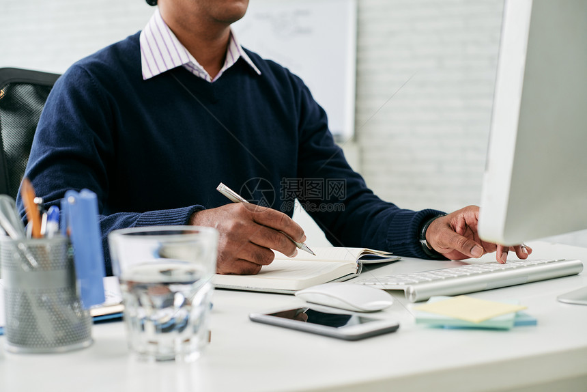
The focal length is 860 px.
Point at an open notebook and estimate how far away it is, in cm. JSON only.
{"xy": [305, 270], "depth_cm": 94.5}
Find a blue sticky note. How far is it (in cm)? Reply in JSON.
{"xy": [466, 324], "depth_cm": 71.4}
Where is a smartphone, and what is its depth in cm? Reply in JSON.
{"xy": [327, 322], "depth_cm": 72.2}
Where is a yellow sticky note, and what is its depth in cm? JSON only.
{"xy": [470, 308], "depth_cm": 74.1}
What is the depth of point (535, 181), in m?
0.757
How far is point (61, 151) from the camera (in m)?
1.139
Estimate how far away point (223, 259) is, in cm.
93.2
